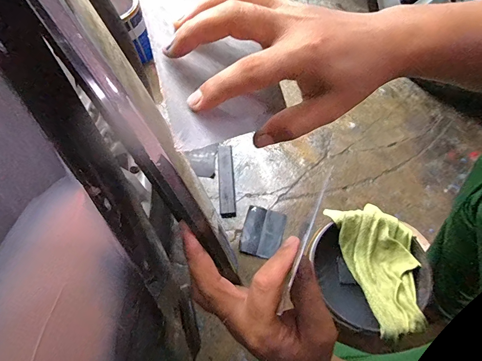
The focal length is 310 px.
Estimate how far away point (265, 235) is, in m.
0.877
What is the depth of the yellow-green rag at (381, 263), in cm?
62.8
